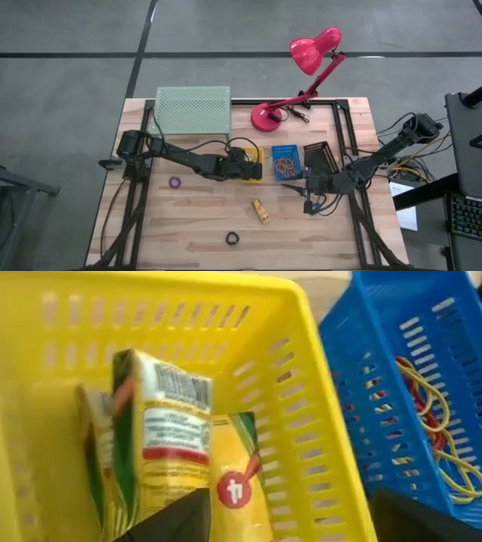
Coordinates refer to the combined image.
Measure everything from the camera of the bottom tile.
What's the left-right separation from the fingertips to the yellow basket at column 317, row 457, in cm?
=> Right 1.3 cm.
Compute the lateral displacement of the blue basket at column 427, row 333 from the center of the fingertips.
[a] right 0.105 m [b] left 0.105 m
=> a
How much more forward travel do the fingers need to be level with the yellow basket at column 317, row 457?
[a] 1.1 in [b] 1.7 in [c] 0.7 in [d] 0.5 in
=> b
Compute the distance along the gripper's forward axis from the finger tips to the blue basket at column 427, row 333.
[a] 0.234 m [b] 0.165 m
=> b
